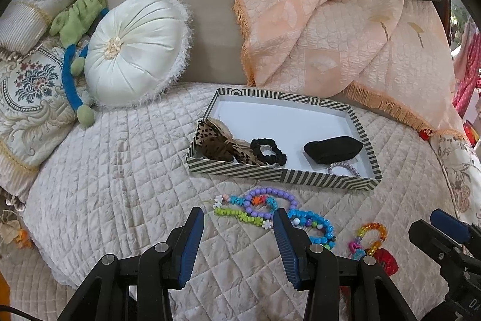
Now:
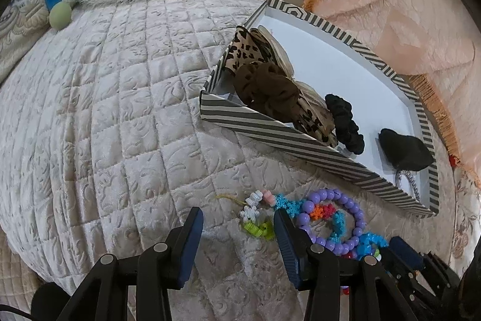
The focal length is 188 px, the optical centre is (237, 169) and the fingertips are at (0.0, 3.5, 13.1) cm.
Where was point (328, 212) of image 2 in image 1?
[264, 199]
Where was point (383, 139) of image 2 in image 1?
[307, 149]
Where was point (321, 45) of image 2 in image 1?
[259, 106]
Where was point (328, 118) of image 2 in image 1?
[253, 152]
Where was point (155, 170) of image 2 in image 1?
[172, 196]
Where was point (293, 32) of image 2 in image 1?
[240, 106]
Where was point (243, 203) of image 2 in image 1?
[214, 202]
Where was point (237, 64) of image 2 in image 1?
[202, 141]
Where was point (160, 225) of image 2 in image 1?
[176, 218]
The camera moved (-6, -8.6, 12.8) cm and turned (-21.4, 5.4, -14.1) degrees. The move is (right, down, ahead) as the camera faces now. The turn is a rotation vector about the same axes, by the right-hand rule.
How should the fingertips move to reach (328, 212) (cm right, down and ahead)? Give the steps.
Same point in image 1: (264, 199)
Lens distortion: too large to triangulate
Depth ≈ 13.5 cm
Right of the camera ≈ 7.3 cm
Down from the camera ≈ 3.5 cm
From the fingertips = (right, down, depth) - fingertips = (7.3, 3.5, 13.5) - (0.0, 3.5, 13.1) = (7.3, 0.0, 0.4) cm
Between the fingers? no
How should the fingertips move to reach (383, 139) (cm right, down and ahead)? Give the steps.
Same point in image 1: (307, 149)
Lens distortion: too large to triangulate
Depth ≈ 16.8 cm
Right of the camera ≈ 17.1 cm
Down from the camera ≈ -3.5 cm
From the fingertips = (right, down, depth) - fingertips = (17.1, -3.5, 16.8) - (0.0, 3.5, 13.1) = (17.1, -7.0, 3.7) cm
Between the fingers? no
